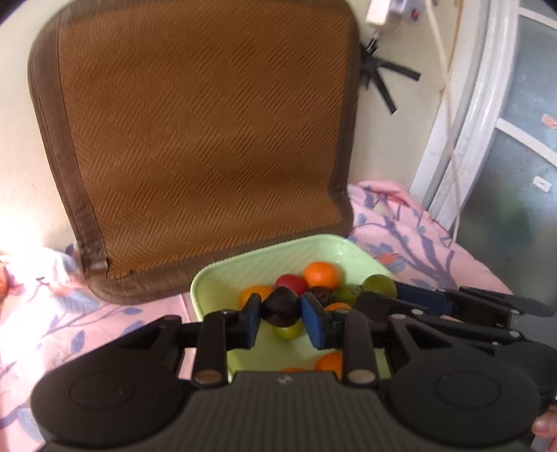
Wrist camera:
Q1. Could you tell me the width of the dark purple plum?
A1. 0.022 m

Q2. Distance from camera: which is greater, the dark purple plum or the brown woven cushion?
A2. the brown woven cushion

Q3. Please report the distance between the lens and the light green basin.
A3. 0.220 m

